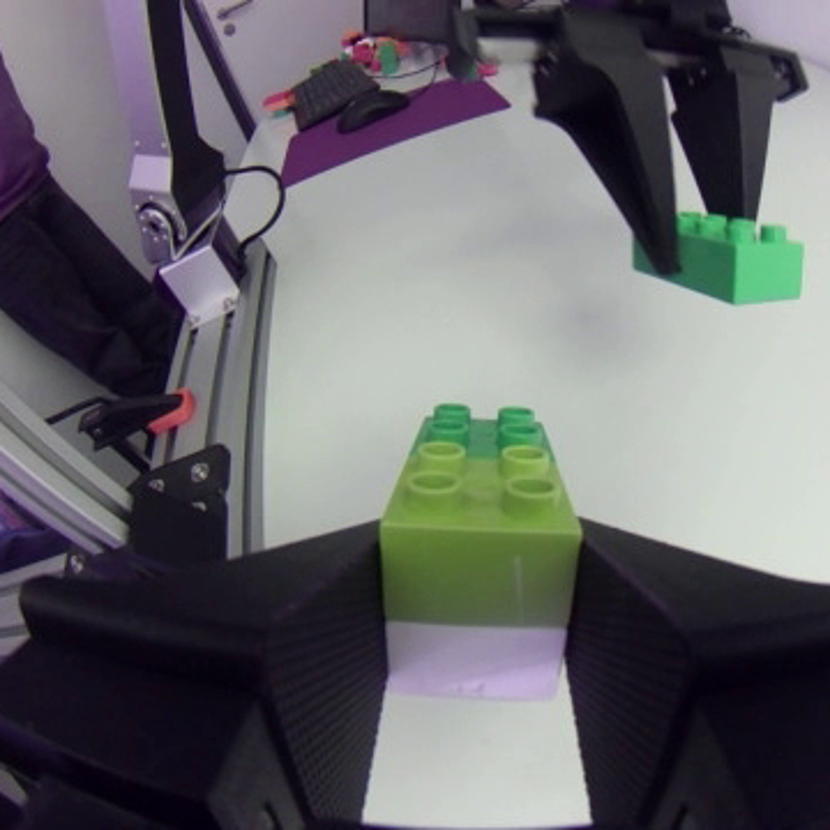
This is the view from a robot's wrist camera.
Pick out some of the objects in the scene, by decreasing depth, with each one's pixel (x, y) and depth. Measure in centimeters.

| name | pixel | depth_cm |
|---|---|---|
| black keyboard | [333, 86] | 91.5 |
| purple mat | [312, 151] | 74.0 |
| black computer mouse | [363, 111] | 73.2 |

